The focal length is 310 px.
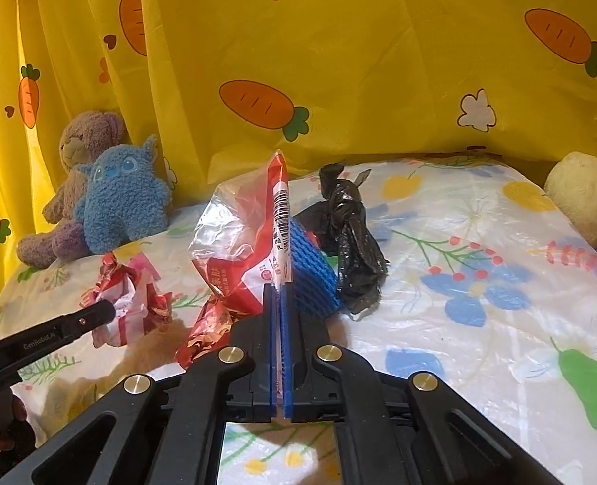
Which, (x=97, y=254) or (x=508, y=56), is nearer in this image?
(x=508, y=56)

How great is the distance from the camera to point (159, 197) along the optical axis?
0.499m

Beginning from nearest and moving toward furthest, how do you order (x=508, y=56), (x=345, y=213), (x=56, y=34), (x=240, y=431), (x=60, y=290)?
1. (x=240, y=431)
2. (x=345, y=213)
3. (x=508, y=56)
4. (x=60, y=290)
5. (x=56, y=34)

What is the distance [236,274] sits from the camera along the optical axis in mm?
148

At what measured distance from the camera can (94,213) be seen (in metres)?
0.458

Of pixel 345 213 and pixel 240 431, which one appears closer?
pixel 240 431

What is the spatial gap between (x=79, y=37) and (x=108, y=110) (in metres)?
0.209

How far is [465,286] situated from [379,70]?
0.963 ft

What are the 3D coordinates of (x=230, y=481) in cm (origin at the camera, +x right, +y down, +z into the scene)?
(-3.8, 15.0, 14.4)

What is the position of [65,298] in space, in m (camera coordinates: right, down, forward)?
(-0.363, 0.097, 0.373)

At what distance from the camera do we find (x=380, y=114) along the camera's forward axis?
1.339ft

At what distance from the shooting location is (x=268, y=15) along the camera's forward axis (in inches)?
15.57

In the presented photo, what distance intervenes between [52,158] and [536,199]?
3.334 ft

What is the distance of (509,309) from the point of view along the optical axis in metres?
0.204

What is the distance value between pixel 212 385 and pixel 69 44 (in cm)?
80.8

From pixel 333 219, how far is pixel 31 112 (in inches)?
31.62

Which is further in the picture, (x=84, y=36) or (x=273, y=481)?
(x=84, y=36)

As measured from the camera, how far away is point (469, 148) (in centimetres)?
40.8

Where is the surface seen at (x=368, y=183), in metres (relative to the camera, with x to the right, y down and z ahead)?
(0.108, -0.089, 0.452)

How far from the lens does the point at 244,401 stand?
70 mm

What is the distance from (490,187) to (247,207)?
1.103 feet

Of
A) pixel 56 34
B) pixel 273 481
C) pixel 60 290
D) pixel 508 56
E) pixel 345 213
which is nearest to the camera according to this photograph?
pixel 273 481

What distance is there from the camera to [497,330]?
194 millimetres
